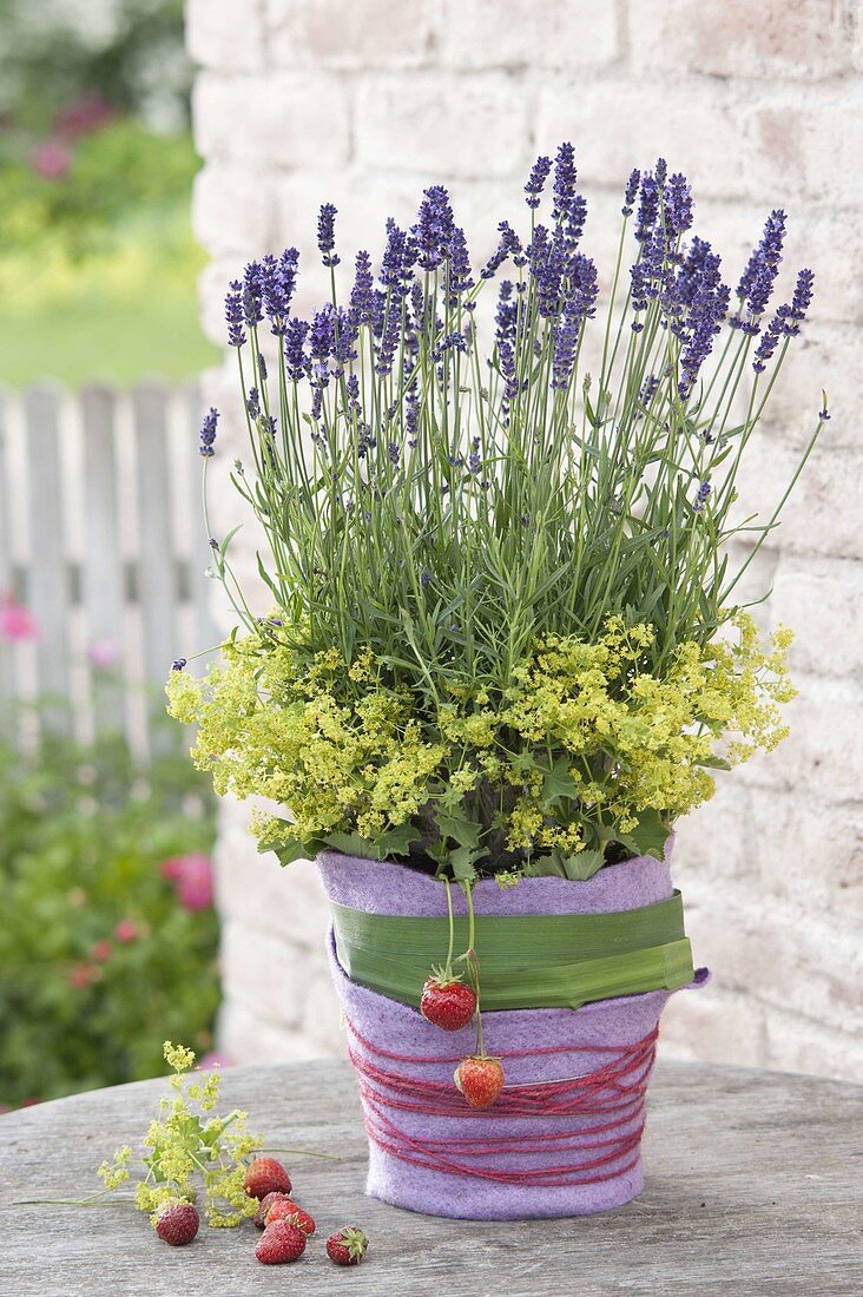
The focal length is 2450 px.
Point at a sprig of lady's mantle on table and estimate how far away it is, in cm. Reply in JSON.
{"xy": [191, 1150], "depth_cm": 124.2}
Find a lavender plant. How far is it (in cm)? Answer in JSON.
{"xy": [501, 539], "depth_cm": 122.0}
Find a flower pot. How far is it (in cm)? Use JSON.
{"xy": [537, 1047], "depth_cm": 120.1}
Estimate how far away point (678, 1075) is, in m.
1.416
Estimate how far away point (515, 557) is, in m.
1.184
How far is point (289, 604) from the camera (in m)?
1.233
